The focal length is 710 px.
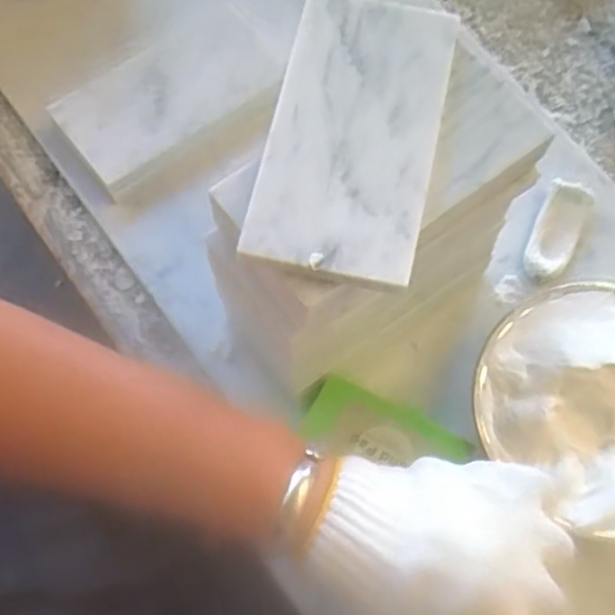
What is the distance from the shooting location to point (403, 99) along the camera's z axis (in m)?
0.357

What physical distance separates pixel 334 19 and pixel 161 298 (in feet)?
0.634

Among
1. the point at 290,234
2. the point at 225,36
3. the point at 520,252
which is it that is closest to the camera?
the point at 290,234

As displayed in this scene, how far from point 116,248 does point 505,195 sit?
25.0cm

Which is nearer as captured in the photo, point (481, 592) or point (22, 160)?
point (481, 592)

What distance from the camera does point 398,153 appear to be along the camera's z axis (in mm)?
342

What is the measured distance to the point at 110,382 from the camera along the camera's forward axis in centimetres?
31.8

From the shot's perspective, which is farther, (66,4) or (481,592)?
(66,4)

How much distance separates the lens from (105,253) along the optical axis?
0.483 m

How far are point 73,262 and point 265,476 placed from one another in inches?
9.03

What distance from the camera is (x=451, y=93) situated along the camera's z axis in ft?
1.203

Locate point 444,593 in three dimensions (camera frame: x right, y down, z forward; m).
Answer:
(0.057, 0.119, 0.282)

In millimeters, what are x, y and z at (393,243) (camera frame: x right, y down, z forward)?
(38, -27, 320)

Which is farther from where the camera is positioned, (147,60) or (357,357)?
(147,60)

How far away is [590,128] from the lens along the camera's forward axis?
0.531 metres

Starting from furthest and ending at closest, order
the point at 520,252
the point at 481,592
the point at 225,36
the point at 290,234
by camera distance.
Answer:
the point at 225,36 > the point at 520,252 > the point at 290,234 > the point at 481,592

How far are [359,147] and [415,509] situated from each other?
16.8cm

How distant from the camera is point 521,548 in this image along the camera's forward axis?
29.5cm

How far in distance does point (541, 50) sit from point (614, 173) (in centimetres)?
11.3

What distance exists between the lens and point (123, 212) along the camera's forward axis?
0.487m

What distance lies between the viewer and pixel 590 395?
1.267 feet

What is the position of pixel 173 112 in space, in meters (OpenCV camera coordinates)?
(-0.089, -0.126, 0.496)

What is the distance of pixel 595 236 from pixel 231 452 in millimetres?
297
